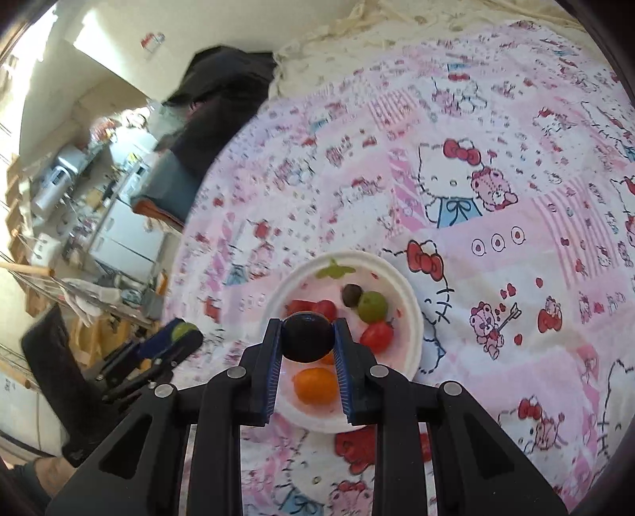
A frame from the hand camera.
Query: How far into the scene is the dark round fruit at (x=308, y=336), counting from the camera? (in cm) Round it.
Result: Roughly 12 cm.
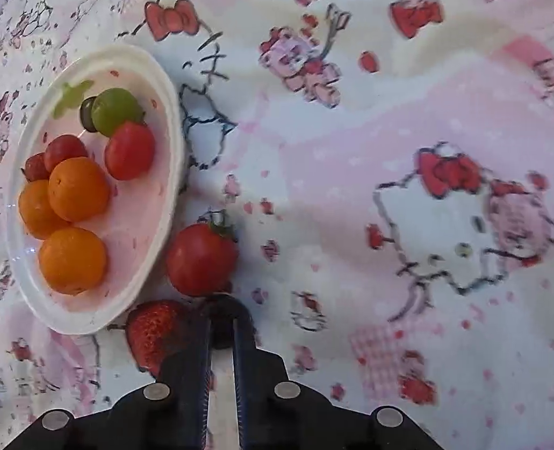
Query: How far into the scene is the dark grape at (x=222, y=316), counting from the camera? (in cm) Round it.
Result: Roughly 14 cm.
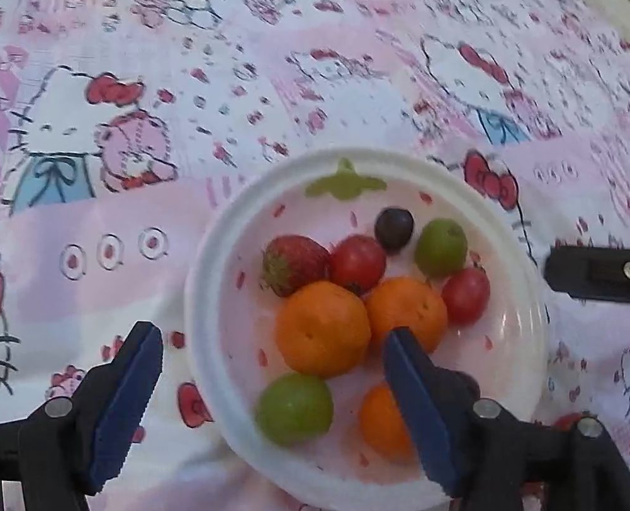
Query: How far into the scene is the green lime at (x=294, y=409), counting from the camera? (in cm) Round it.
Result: Roughly 15 cm.
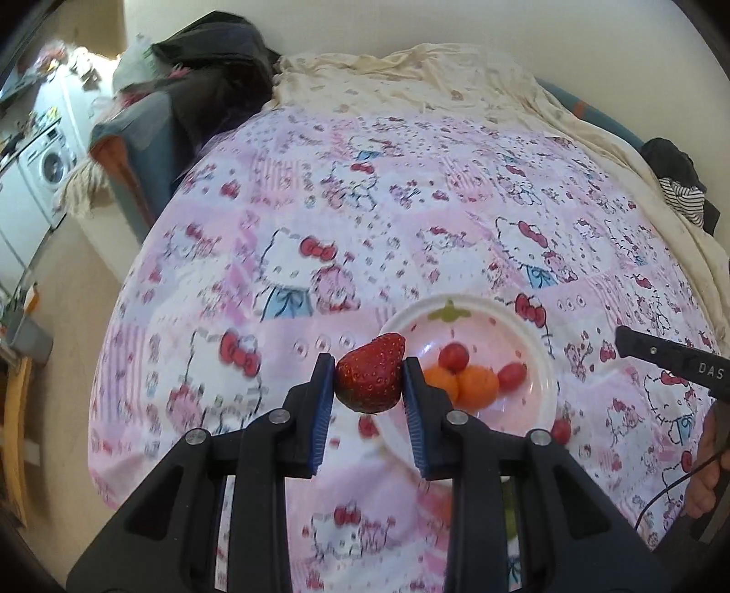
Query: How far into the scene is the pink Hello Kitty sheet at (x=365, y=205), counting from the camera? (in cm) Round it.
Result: Roughly 39 cm.
